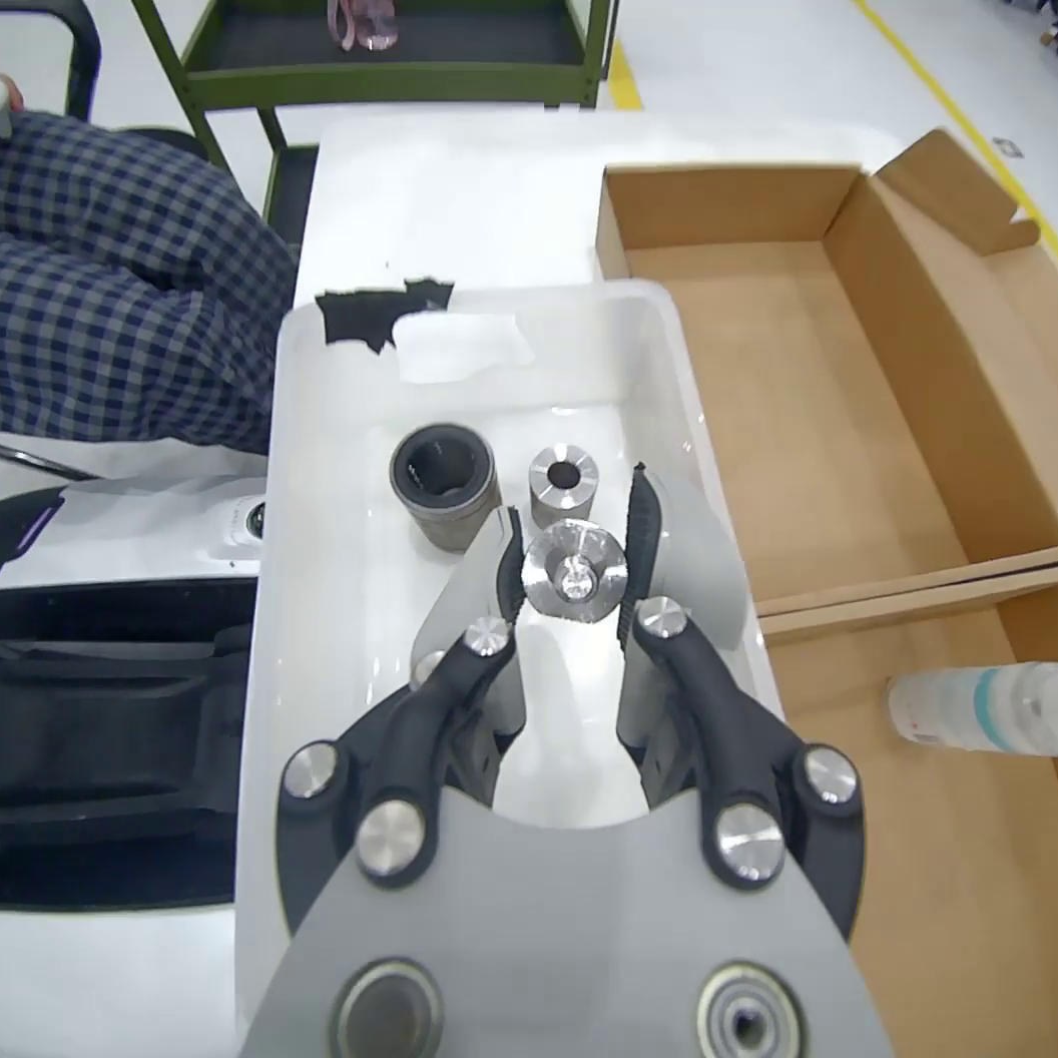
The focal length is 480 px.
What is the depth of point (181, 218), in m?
0.48
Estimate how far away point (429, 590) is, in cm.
28.3
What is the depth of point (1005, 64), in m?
2.12
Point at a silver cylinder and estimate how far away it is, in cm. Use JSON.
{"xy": [561, 475], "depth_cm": 26.9}
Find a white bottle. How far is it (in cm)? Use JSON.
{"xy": [1037, 706], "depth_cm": 18.5}
